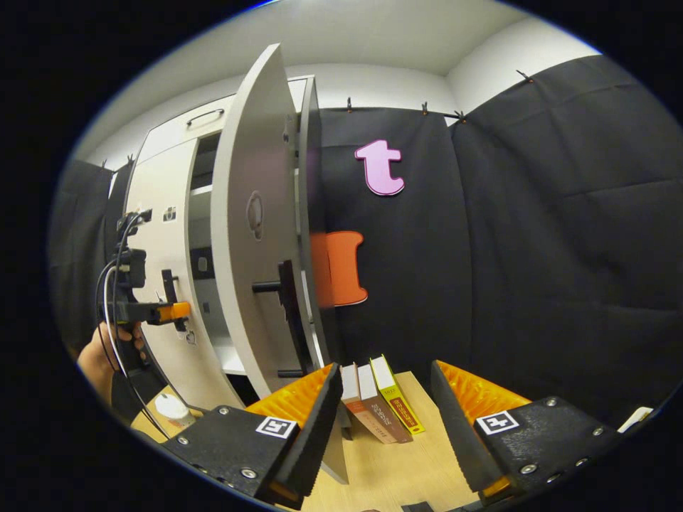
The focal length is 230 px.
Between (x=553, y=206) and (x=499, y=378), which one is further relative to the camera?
(x=499, y=378)

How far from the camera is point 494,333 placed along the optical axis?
0.69m

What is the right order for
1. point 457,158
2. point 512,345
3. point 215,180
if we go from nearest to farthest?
point 215,180, point 512,345, point 457,158

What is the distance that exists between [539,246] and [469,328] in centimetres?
48.8

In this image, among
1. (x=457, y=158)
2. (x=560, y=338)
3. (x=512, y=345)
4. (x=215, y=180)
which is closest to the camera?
(x=215, y=180)

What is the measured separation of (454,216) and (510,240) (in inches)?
9.89

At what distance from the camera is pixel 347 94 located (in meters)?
0.93

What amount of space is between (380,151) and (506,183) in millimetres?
505

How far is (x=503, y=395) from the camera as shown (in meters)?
0.07

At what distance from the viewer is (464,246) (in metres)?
0.80

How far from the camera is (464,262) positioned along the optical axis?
80.2 centimetres

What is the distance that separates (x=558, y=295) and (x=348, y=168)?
877 millimetres

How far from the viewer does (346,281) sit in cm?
78.0

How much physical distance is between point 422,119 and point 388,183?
443 millimetres

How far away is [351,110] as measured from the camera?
0.81 meters

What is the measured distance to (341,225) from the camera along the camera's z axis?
0.80 meters

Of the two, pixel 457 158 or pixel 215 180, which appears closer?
pixel 215 180

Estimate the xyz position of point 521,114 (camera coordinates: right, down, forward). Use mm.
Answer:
(588, -585, 453)

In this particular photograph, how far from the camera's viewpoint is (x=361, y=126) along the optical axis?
31.92 inches

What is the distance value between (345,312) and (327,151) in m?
0.69

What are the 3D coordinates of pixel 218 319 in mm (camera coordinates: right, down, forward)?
(-457, 250, 712)

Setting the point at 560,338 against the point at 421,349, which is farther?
the point at 421,349

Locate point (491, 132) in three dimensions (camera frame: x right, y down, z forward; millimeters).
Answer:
(570, -580, 640)
